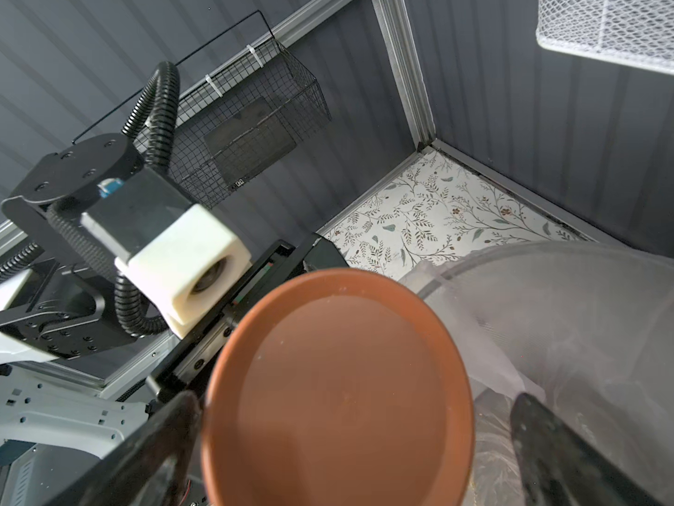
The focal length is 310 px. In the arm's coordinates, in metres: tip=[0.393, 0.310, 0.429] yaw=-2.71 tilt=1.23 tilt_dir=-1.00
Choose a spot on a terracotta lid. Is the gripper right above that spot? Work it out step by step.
Terracotta lid: pixel (338, 415)
Where the gripper would land: (359, 411)
Error right in the picture ~ -0.003 m
Error up in the picture ~ -0.003 m
Picture right, in the arm's axes = (cos(yaw), sin(yaw)) = (cos(-2.71), sin(-2.71)) = (-0.908, -0.418)
Picture up, in the arm's axes = (-sin(yaw), cos(yaw)) = (0.418, -0.908)
Move = error right * picture right + error up * picture up = -0.003 * (-0.908, -0.418) + (-0.003) * (0.418, -0.908) = (0.001, 0.004) m
Goal = tip + move = (0.393, 0.310) + (0.001, 0.004) = (0.394, 0.314) m
Distance to move = sqrt(0.001**2 + 0.004**2) = 0.004 m
Lined up (within 0.02 m)? 0.004 < 0.02, so yes
